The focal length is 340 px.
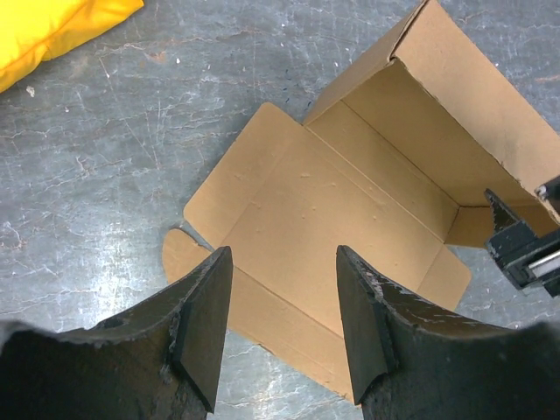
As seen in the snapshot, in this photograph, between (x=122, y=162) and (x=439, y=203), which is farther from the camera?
(x=439, y=203)

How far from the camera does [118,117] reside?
1.146 feet

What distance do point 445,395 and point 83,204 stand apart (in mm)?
365

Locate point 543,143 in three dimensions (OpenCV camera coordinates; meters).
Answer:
(0.215, -0.055, 0.281)

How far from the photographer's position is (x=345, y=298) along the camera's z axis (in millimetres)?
124

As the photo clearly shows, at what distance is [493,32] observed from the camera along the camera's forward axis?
50.8 centimetres

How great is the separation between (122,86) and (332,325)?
1.165ft

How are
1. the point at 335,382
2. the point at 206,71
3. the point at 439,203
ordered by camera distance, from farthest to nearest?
the point at 439,203, the point at 335,382, the point at 206,71

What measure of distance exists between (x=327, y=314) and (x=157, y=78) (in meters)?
0.329

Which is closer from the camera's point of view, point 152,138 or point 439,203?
point 152,138

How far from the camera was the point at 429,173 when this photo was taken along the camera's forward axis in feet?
1.488

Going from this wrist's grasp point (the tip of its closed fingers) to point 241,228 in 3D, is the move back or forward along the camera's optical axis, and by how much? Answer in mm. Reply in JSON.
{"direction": "forward", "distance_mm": 235}

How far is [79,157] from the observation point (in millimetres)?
337

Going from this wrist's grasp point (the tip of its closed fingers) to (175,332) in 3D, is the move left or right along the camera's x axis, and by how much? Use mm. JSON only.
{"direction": "left", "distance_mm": 22}

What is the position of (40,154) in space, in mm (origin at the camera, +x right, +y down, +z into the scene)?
(-237, -53, 328)

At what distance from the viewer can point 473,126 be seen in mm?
262

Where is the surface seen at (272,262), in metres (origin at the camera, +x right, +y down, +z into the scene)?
(-0.015, 0.061, 0.394)

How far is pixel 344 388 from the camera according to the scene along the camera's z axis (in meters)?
0.415

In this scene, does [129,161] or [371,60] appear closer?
[371,60]

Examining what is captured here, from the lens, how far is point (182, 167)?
367mm

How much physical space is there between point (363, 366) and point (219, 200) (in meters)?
0.302

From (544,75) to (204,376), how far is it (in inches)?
26.52

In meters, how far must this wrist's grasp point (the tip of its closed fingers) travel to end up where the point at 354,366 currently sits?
0.056

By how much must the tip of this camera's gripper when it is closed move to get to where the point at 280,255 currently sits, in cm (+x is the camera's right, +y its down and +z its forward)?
(-0.3, 3.4, 24.8)

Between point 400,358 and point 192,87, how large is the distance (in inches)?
14.49

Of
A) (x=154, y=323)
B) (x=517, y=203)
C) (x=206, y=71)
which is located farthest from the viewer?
(x=206, y=71)

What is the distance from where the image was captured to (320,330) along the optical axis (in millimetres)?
407
